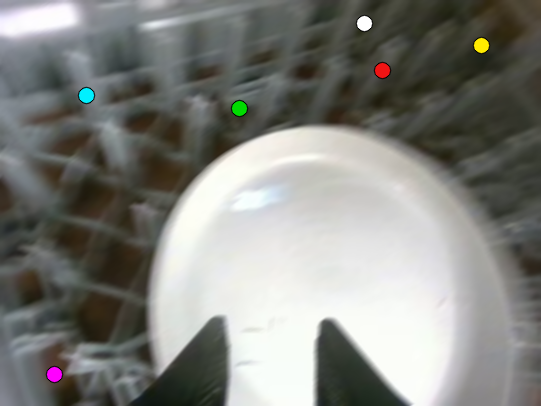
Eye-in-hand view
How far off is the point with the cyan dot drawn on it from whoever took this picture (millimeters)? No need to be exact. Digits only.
281
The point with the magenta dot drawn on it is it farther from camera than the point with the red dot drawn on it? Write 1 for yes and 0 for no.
0
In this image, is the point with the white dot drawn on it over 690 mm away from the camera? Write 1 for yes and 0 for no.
0
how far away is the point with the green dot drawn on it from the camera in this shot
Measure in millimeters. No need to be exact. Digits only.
319
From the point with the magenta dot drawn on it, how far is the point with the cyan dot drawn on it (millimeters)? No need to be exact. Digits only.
199
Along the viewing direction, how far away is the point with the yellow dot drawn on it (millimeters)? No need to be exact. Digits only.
361
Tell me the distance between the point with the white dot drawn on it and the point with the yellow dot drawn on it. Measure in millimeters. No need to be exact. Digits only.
125
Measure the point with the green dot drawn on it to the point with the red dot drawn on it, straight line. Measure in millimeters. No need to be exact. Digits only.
146
